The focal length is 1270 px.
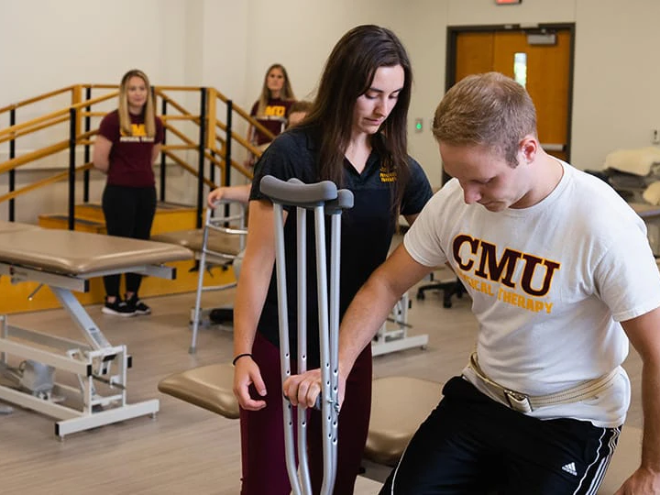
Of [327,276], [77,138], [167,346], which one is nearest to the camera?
[327,276]

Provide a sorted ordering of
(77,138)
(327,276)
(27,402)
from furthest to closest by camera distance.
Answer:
(77,138), (27,402), (327,276)

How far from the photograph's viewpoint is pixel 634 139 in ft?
30.1

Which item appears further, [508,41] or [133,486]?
[508,41]

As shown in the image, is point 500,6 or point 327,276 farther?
point 500,6

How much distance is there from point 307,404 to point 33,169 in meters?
6.34

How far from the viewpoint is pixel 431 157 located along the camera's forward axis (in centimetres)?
1047

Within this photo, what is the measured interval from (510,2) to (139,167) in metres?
4.04

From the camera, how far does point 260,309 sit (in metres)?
2.17

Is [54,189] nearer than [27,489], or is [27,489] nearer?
[27,489]

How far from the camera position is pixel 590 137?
9.45 metres

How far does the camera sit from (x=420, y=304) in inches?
288

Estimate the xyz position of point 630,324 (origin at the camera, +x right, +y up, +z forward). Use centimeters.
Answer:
(41, -11, 178)

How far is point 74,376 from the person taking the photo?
510 centimetres

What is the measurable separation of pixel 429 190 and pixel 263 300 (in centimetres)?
41

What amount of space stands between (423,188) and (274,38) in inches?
290

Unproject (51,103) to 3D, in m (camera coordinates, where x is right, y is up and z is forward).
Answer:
(-1.78, 0.92, 8.04)

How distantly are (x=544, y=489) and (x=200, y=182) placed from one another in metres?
5.46

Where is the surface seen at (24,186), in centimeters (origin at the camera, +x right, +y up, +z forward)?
(-194, 39, 796)

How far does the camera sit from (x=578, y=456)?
6.25ft

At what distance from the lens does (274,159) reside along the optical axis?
2.15 m

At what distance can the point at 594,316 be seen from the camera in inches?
74.0

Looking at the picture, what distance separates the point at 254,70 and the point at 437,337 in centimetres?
379
